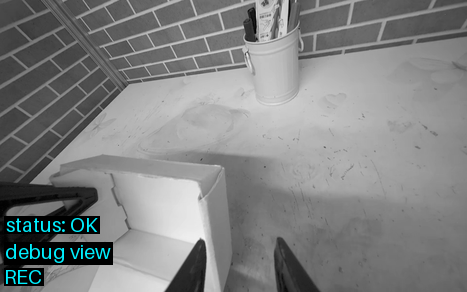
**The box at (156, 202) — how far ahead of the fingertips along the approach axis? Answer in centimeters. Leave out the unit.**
8.5

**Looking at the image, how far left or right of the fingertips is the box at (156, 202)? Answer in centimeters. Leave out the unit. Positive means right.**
-9.2

